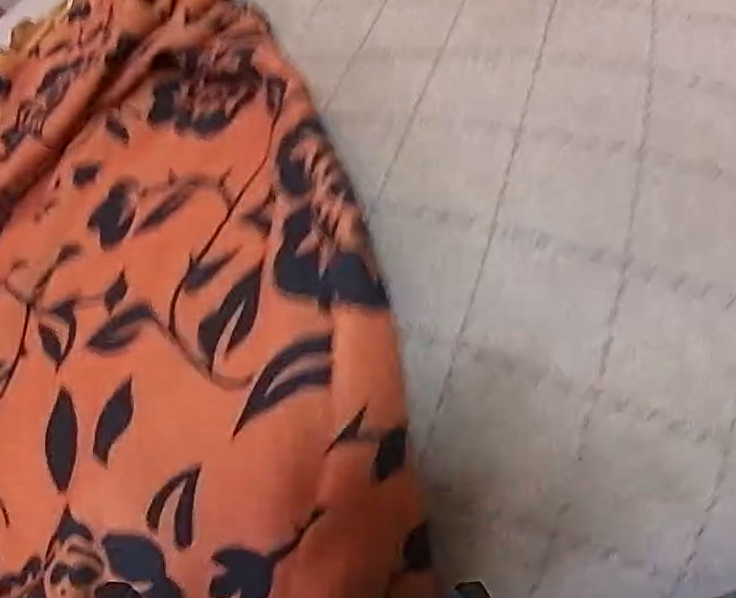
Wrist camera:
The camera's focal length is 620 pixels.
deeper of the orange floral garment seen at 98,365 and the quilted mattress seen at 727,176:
orange floral garment
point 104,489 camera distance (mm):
157
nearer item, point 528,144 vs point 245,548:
point 245,548
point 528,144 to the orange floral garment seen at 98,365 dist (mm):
146
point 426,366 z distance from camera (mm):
152
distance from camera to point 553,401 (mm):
138
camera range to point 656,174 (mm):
149
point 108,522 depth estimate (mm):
152
